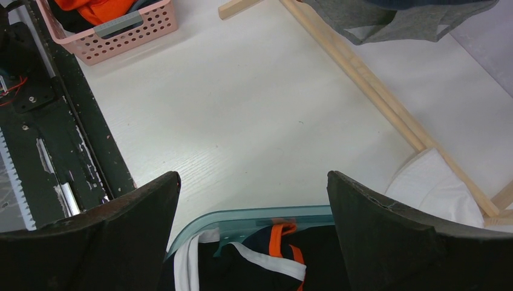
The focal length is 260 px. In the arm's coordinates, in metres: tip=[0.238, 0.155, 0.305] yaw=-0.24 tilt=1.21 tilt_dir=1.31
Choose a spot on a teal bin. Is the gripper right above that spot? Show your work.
Teal bin: at (238, 222)
Spot straight below the gripper: (247, 210)
Error right in the image ≈ -0.013 m
Error up in the image ≈ -0.015 m
Image right, in the arm's axes = (cos(yaw), sin(yaw)) = (cos(-0.24), sin(-0.24)) = (0.971, -0.238)
Image up, in the arm's axes = (-sin(yaw), cos(yaw)) = (0.238, 0.971)
Move = error right × image right + error up × image up = -0.013 × (0.971, -0.238) + (-0.015) × (0.238, 0.971) = (-0.016, -0.011) m
New position = tip + move = (0.238, 0.155) + (-0.016, -0.011) = (0.222, 0.144) m
Distance to move = √((-0.016)² + (-0.011)²) = 0.019 m
Lined up (within 0.02 m)? 0.019 < 0.02, so yes
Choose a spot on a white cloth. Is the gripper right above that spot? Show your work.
White cloth: at (426, 187)
Spot straight below the gripper: (247, 210)
Error right in the image ≈ 0.293 m
Error up in the image ≈ 0.040 m
Image right, in the arm's axes = (cos(yaw), sin(yaw)) = (cos(-0.24), sin(-0.24)) = (0.971, -0.238)
Image up, in the arm's axes = (-sin(yaw), cos(yaw)) = (0.238, 0.971)
Move = error right × image right + error up × image up = 0.293 × (0.971, -0.238) + 0.040 × (0.238, 0.971) = (0.294, -0.031) m
New position = tip + move = (0.238, 0.155) + (0.294, -0.031) = (0.532, 0.124) m
Distance to move = √(0.294² + (-0.031)²) = 0.296 m
Lined up (within 0.02 m)? 0.296 ≥ 0.02, so no
